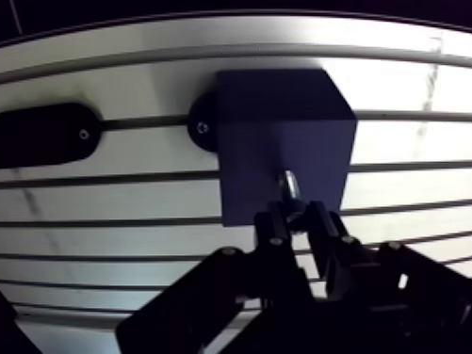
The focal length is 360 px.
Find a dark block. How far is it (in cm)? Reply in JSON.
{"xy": [282, 113], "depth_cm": 18.9}
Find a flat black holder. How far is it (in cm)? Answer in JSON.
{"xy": [41, 133], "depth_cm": 24.3}
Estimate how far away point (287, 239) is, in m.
0.140
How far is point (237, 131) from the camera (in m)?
0.184
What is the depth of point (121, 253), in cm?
34.2
